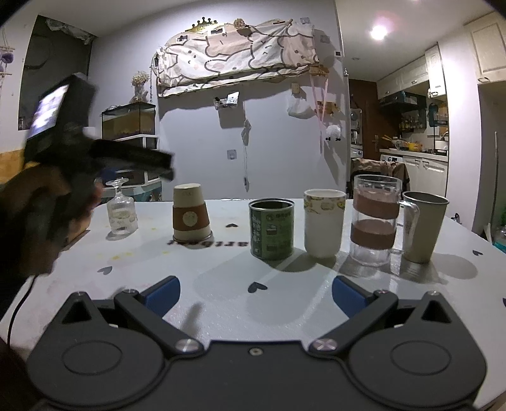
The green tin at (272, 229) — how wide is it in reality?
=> 68 millimetres.
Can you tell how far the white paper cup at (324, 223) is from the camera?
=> 329 millimetres.
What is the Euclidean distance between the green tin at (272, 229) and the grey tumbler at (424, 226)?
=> 230 millimetres.
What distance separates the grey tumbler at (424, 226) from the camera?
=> 281 millimetres.
